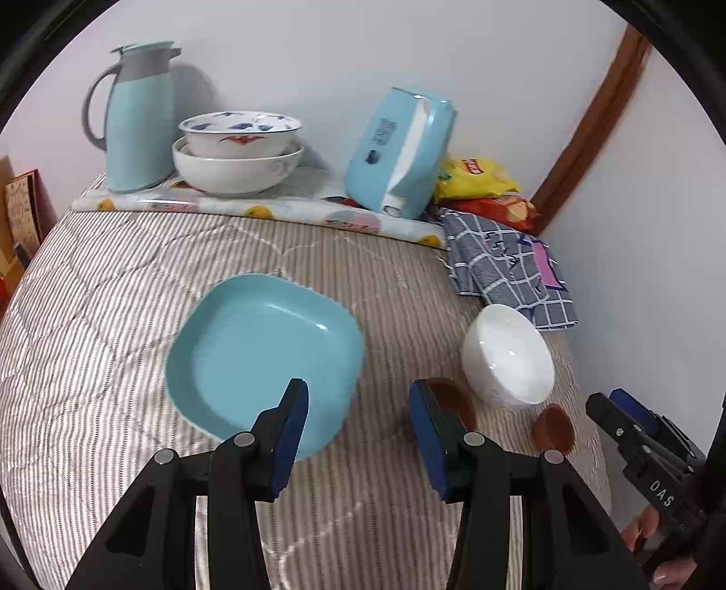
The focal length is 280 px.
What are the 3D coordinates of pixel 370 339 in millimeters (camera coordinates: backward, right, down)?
(-285, 13, 24)

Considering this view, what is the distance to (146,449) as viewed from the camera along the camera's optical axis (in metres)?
0.15

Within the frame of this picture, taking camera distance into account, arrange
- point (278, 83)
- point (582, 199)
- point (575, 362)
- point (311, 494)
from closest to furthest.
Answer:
1. point (311, 494)
2. point (278, 83)
3. point (575, 362)
4. point (582, 199)

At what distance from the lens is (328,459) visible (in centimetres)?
20.4

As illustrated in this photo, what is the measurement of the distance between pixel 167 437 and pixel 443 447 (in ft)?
0.69

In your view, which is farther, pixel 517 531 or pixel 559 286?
pixel 559 286

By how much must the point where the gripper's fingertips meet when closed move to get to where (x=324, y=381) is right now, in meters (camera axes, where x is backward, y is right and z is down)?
(-0.097, -0.028, 0.019)

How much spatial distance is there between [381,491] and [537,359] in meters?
0.23

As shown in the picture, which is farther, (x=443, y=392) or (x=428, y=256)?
(x=428, y=256)

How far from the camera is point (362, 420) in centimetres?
23.3

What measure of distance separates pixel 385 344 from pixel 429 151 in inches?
9.10

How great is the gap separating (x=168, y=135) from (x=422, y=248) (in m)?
0.44

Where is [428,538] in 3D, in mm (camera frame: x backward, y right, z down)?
(-181, 61, 194)

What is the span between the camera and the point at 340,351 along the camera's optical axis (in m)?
0.24

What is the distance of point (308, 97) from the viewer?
362 millimetres

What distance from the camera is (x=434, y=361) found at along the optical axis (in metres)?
0.29

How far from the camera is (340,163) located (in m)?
0.48

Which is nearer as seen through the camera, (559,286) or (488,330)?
(488,330)

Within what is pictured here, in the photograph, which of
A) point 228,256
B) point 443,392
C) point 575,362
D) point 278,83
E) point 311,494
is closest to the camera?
point 311,494

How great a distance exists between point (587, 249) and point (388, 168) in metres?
0.50

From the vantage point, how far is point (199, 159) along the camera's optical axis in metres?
0.25

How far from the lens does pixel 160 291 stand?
0.777ft

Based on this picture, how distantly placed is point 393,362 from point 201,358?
18.1cm

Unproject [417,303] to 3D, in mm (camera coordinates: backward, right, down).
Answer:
(-338, 72, -16)

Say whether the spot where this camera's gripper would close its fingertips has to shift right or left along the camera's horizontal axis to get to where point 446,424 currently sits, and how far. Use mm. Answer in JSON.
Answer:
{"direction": "right", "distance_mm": 29}

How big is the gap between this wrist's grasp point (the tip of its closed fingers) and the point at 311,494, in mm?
121

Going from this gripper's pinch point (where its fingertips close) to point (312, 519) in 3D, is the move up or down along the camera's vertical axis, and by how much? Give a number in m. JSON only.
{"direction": "down", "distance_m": 0.121}
